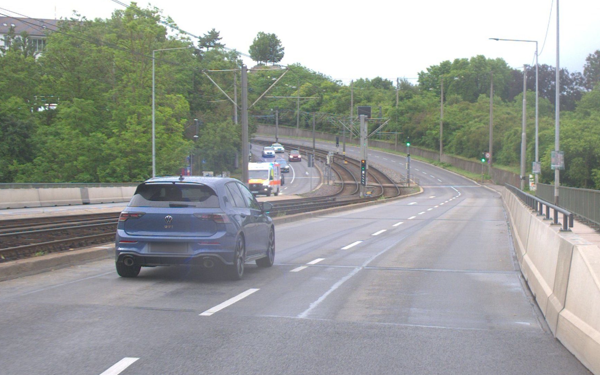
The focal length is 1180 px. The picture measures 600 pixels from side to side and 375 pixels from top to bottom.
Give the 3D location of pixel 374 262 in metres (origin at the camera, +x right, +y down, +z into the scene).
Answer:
(1.27, 1.28, 20.17)

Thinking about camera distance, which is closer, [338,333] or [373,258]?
[338,333]

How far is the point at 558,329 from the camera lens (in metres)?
11.8

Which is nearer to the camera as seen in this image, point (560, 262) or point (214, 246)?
point (560, 262)

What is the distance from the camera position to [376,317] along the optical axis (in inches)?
499

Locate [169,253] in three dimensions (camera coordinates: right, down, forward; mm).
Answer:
(-1660, 833, 15088)

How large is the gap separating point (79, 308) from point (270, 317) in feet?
6.93

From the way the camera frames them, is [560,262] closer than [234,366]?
No

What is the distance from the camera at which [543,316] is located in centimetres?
1315

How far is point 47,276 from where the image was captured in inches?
642

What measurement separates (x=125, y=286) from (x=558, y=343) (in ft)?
20.5

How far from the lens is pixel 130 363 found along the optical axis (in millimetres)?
9179

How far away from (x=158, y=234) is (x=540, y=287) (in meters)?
5.12

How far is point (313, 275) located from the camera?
17.1 metres

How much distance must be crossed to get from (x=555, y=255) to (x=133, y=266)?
17.7 feet

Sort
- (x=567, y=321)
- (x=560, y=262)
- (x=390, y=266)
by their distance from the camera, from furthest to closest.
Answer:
(x=390, y=266) > (x=560, y=262) > (x=567, y=321)

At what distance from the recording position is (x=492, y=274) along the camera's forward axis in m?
17.8

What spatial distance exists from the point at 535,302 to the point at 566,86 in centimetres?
3815

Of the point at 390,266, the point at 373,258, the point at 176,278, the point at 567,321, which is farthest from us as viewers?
the point at 373,258

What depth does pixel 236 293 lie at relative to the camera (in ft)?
47.6

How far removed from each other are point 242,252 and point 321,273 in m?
1.91

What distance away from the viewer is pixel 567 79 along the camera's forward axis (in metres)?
51.1

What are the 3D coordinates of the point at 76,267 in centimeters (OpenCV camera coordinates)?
(-340, 121, 1802)
